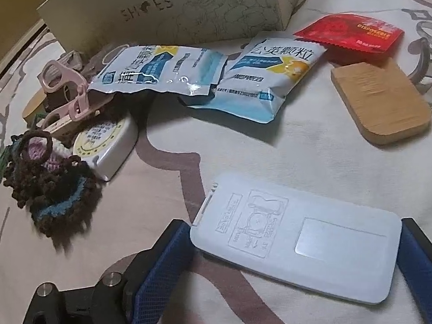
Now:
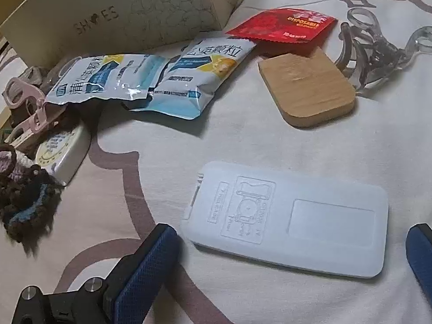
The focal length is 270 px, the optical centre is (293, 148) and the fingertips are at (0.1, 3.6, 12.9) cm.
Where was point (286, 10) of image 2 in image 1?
[352, 17]
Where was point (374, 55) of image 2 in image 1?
out of view
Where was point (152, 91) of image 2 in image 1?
[214, 88]
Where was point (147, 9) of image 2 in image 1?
[205, 1]
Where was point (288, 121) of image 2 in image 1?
[367, 137]
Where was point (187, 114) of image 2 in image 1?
[258, 117]
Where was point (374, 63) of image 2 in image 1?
out of view
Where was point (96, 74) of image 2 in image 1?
[148, 64]
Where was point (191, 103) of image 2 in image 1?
[263, 106]
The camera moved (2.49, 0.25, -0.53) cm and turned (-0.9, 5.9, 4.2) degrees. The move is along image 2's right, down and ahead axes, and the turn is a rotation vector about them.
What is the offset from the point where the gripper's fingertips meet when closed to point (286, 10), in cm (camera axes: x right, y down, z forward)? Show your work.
Same point in image 1: (352, 17)
Lens distortion: too large to triangulate
Depth by eye ≈ 19.5 cm
Right of the camera ≈ -0.6 cm
Down from the camera ≈ -11.0 cm
Offset = (right, down, depth) − fingertips = (-0.6, -11.0, 19.5) − (0.1, 3.6, 12.9) = (-0.7, -14.6, 6.6) cm
Would closing now pinch that exact spot? no
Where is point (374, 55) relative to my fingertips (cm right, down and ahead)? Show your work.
Same point in image 1: out of view, so can't triangulate
Depth by eye ≈ 14.8 cm
Right of the camera ≈ 4.8 cm
Down from the camera ≈ -5.5 cm
Offset = (right, down, depth) − fingertips = (4.8, -5.5, 14.8) − (0.1, 3.6, 12.9) = (4.7, -9.1, 1.9) cm
Would closing now pinch that exact spot? no
